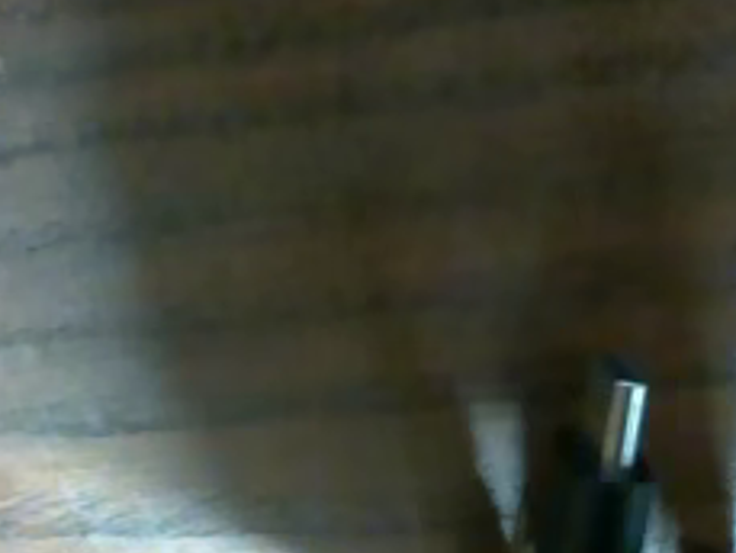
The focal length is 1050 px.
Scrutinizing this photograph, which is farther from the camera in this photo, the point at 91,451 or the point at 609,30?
the point at 91,451

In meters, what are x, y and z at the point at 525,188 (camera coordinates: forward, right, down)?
(0.076, 0.012, -0.006)

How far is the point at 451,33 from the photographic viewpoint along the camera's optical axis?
0.072 meters

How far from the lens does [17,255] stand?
0.278 ft

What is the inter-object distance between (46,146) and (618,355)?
0.149 feet

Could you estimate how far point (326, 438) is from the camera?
89mm

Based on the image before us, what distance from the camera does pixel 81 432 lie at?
92 mm

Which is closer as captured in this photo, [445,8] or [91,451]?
[445,8]

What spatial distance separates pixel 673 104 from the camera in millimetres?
72

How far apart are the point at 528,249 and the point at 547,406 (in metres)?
0.014

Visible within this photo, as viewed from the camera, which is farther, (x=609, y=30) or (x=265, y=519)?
(x=265, y=519)

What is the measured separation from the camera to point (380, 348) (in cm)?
8.4

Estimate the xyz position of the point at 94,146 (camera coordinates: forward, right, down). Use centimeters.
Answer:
(8.0, -1.9, -0.9)

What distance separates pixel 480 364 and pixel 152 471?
0.098ft

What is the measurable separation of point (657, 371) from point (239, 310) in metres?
0.033

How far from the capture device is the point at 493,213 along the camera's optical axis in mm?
78

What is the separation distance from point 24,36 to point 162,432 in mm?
33

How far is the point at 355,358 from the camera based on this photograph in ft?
0.279

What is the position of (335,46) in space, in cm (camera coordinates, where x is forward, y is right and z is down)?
(7.4, -0.2, -1.6)

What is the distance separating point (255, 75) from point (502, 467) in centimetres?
3.8

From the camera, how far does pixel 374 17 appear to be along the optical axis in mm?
72
